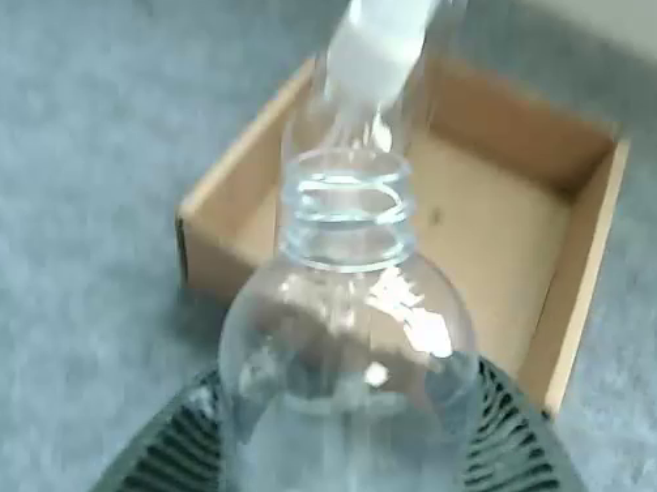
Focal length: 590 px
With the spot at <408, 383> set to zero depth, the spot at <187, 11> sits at 267 mm.
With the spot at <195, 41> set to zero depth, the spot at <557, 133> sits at -57 mm.
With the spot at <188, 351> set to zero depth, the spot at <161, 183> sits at 49 mm.
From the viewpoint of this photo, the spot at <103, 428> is 215 mm away.
